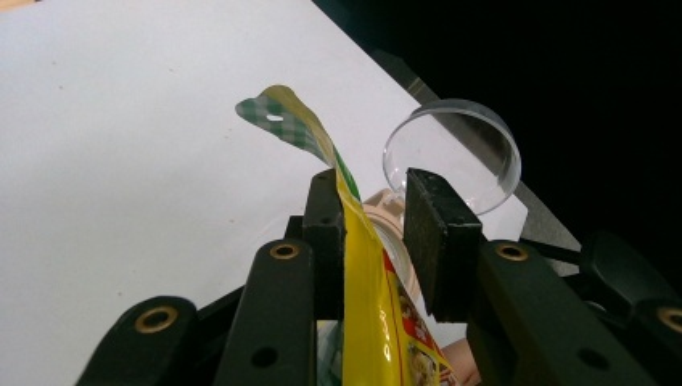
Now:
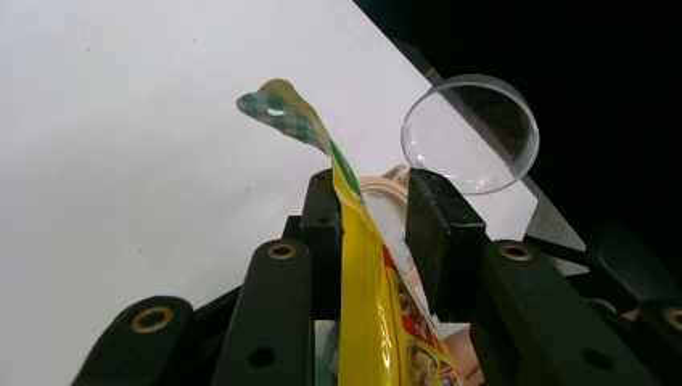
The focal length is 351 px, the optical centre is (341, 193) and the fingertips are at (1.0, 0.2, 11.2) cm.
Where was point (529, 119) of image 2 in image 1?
[510, 144]
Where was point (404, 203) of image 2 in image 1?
[390, 229]
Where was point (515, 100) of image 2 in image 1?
[495, 126]
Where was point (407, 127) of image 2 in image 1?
[389, 154]
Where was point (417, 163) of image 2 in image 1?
[401, 187]
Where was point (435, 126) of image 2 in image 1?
[418, 151]
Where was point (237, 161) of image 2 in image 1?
[227, 186]
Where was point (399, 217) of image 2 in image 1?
[386, 243]
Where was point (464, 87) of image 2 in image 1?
[443, 113]
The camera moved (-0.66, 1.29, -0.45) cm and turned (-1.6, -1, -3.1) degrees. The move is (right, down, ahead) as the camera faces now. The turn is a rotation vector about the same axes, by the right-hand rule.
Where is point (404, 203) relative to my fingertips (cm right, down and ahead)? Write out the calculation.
Same point in image 1: (390, 229)
Lens distortion: small
With the camera's turn undone = (390, 229) rotated by (1.6, 1, 3.1) degrees = (394, 222)
Shift in y = 222 - 203 = 19 px
Pixels from centre = 222 - 193 = 29 px
Depth = (focal length * move down - pixels from centre * move ahead) / shift = (351 * 1.29 - 29 * (-0.45)) / 19 = (452.79 - (-13.05)) / 19 = 465.84 / 19 = 24.5 cm
Right of the camera = (x - centre x) * depth / focal length = (404 - 341) * 24.5 / 351 = 4.4 cm
Down from the camera = (y - centre y) * depth / focal length = (203 - 193) * 24.5 / 351 = 0.7 cm
From the fingertips = (right, down, depth) - fingertips = (4.4, 0.7, 24.5) - (1.0, 0.2, 11.2) = (3.4, 0.5, 13.3) cm
If I closed now, would that point be between the fingertips? no
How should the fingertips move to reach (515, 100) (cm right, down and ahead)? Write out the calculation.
Same point in image 1: (495, 126)
Lens distortion: small
With the camera's turn undone = (495, 126) rotated by (1.6, 1, 3.1) degrees = (507, 124)
Shift in y = 124 - 100 = 24 px
Pixels from centre = 124 - 193 = -69 px
Depth = (focal length * move down - pixels from centre * move ahead) / shift = (351 * 1.29 - (-69) * (-0.45)) / 24 = (452.79 - 31.05) / 24 = 421.74 / 24 = 17.6 cm
Right of the camera = (x - centre x) * depth / focal length = (515 - 341) * 17.6 / 351 = 8.7 cm
Down from the camera = (y - centre y) * depth / focal length = (100 - 193) * 17.6 / 351 = -4.7 cm
From the fingertips = (right, down, depth) - fingertips = (8.7, -4.7, 17.6) - (1.0, 0.2, 11.2) = (7.7, -4.9, 6.4) cm
If I closed now, would that point be between the fingertips? no
